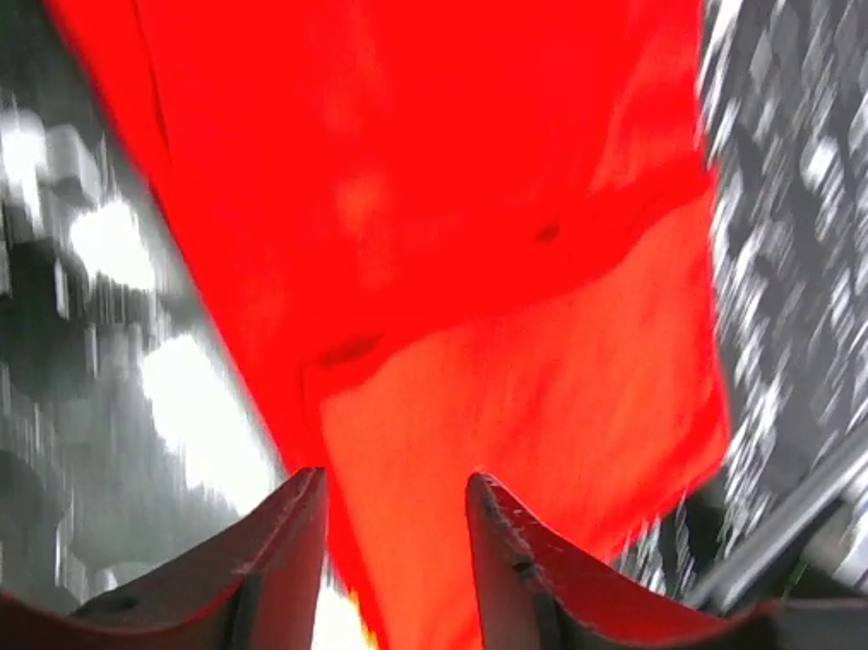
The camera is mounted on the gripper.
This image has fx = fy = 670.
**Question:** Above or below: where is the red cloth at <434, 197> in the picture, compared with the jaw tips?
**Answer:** Above.

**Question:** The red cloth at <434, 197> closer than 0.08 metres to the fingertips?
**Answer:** No.

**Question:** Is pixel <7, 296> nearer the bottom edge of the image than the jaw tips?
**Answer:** No.

